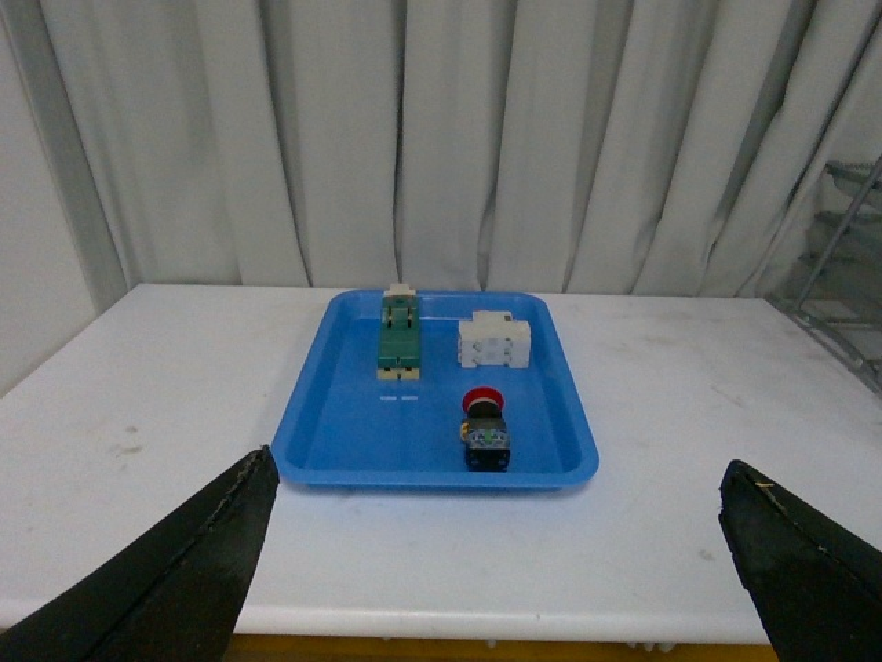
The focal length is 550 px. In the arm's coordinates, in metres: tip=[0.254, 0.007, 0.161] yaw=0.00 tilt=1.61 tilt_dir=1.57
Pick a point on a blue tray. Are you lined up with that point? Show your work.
Blue tray: at (356, 428)
Going straight down, the gripper lands: below the image
Error right in the image ≈ -0.080 m
Error up in the image ≈ 0.331 m
Image right, in the arm's axes = (cos(yaw), sin(yaw)) = (cos(0.00), sin(0.00)) = (1.000, 0.000)
Image up, in the arm's axes = (-sin(yaw), cos(yaw)) = (0.000, 1.000)
Move = error right × image right + error up × image up = -0.080 × (1.000, 0.000) + 0.331 × (0.000, 1.000) = (-0.080, 0.331) m
New position = tip + move = (0.254, 0.007) + (-0.080, 0.331) = (0.174, 0.338) m
Distance to move = √((-0.080)² + 0.331²) = 0.341 m
Lined up (within 0.02 m)? 0.341 ≥ 0.02, so no
